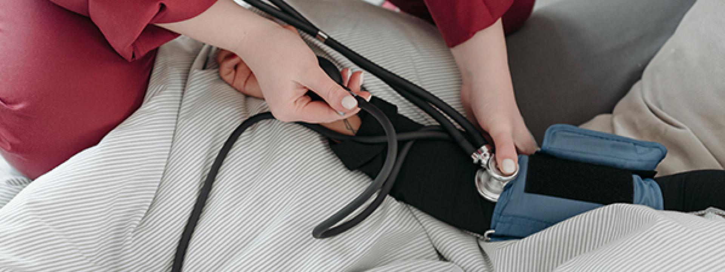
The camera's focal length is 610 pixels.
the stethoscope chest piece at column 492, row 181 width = 45 millimeters
